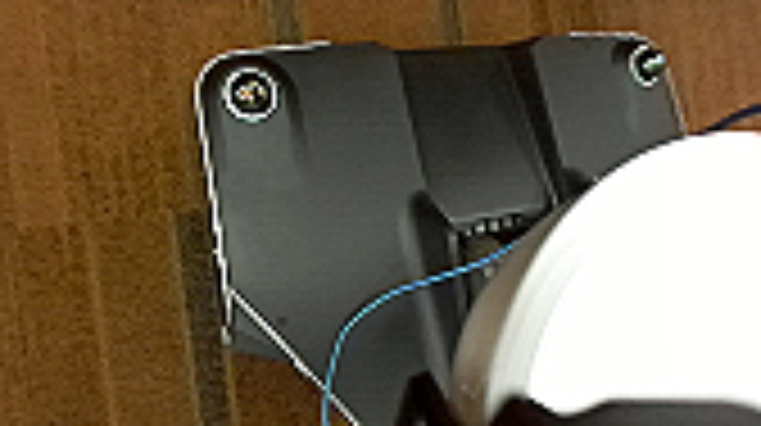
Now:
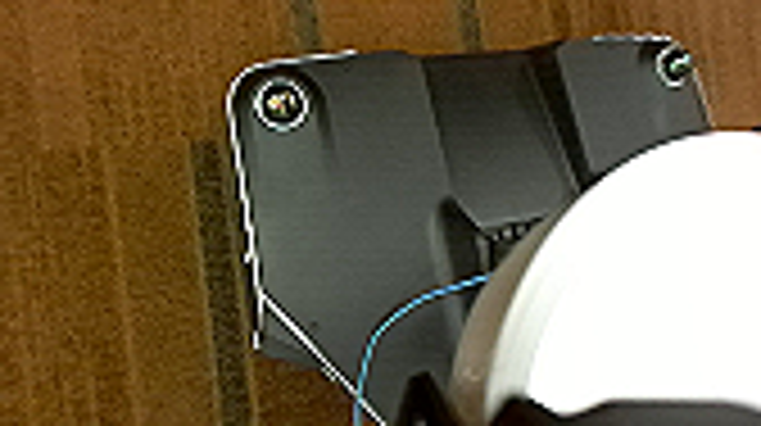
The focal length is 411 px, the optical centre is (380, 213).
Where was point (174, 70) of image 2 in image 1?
[157, 140]
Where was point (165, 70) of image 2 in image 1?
[148, 140]
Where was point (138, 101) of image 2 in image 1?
[119, 174]
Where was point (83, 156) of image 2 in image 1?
[64, 234]
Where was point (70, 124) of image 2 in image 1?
[48, 201]
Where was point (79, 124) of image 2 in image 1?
[58, 200]
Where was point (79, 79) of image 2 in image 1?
[57, 155]
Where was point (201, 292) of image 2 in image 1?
[188, 366]
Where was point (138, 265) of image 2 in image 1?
[122, 342]
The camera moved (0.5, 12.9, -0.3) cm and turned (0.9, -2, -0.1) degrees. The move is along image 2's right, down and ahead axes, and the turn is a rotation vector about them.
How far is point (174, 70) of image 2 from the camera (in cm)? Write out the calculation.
In image 1: (157, 140)
Lens distortion: small
Without the rotation = (157, 140) rotated by (-0.9, 2, 0.1) degrees = (176, 148)
Parallax in y = 148 - 70 = 78 px
Pixels from centre = 148 - 213 = -65 px
Depth = (focal length × move down - pixels from centre × move ahead) / parallax = (411 × 12.9 - (-65) × (-0.3)) / 78 = (5301.9 - 19.5) / 78 = 5282.4 / 78 = 67.7 cm
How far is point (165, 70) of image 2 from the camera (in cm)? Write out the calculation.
In image 1: (148, 140)
Lens distortion: small
Without the rotation = (148, 140) rotated by (-0.9, 2, 0.1) degrees = (167, 148)
Parallax in y = 148 - 70 = 78 px
Pixels from centre = 148 - 213 = -65 px
Depth = (focal length × move down - pixels from centre × move ahead) / parallax = (411 × 12.9 - (-65) × (-0.3)) / 78 = (5301.9 - 19.5) / 78 = 5282.4 / 78 = 67.7 cm
